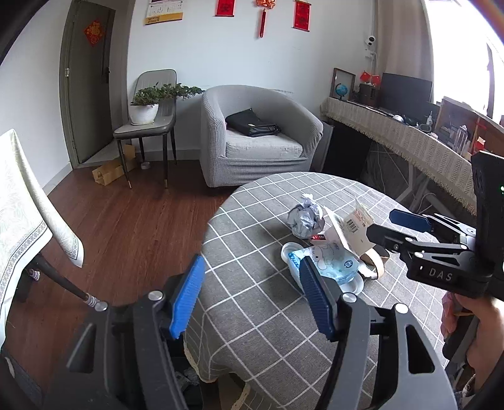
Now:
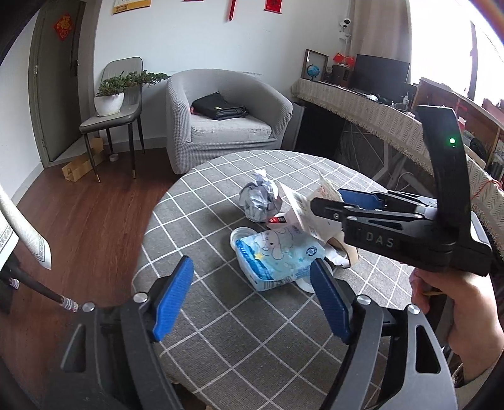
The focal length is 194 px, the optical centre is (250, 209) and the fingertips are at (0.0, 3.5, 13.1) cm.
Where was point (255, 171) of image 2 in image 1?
[303, 194]
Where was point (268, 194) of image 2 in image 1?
[314, 215]
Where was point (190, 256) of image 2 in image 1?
[247, 265]
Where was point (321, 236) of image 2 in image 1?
[356, 252]
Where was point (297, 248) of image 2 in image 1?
[337, 261]
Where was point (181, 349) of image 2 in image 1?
[241, 342]
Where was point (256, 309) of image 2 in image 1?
[303, 310]
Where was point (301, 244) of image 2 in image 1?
[340, 258]
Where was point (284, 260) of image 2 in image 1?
[328, 271]
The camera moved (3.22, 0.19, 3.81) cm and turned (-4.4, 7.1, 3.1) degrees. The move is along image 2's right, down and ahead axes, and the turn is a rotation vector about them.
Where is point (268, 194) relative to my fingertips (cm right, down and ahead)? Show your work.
In image 1: (314, 215)
Lens distortion: too large to triangulate
Depth by eye ≈ 20.9 cm
Right of the camera = (x − centre x) × depth ÷ focal length = (268 − 250) × 20.9 ÷ 194 = 1.9 cm
Down from the camera = (y − centre y) × depth ÷ focal length = (194 − 209) × 20.9 ÷ 194 = -1.6 cm
Offset = (right, down, depth) − fingertips = (1.9, -1.6, 20.9) − (0.0, 3.5, 13.1) = (1.9, -5.1, 7.8) cm
Would closing now pinch that exact spot? no
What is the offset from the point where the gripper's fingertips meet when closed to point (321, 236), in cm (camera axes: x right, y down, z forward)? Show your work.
In image 1: (356, 252)
Lens distortion: too large to triangulate
Depth by eye ≈ 18.9 cm
Right of the camera ≈ 7.2 cm
Down from the camera ≈ 2.8 cm
Offset = (right, down, depth) − fingertips = (7.2, 2.8, 18.9) − (0.0, 3.5, 13.1) = (7.2, -0.7, 5.8) cm
Would closing now pinch that exact spot? no
